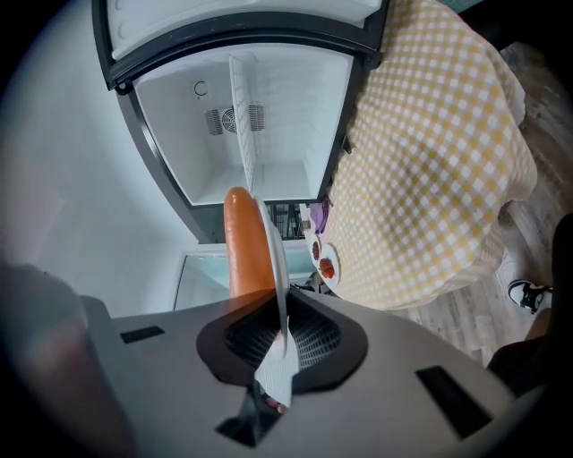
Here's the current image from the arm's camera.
**depth of the orange food at (246, 242)
Report lengths in inches. Roughly is fine. Just the number.**
4

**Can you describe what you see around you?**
The view is turned sideways and shows a table with a checkered cloth next to an open container with a white interior and a dark rim. A smooth orange object and something thin and white are at your gripper, and plates with reddish food are on the table. A person's shoe is visible on the wood-look floor.

**Give the depth of the plate at (275, 260) relative to the camera. Report lengths in inches. Roughly is fine. Just the number.**
4

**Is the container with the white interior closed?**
No, it is open and you can see inside it.

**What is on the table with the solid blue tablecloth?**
The tablecloth isn't solid blue; it is yellow and white checks, and there are plates of reddish food on it.

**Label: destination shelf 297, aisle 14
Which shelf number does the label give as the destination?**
The label gives shelf 297.

**distance camera the point at (179, 165)
Report lengths in inches. Roughly is fine. Just the number.**
11

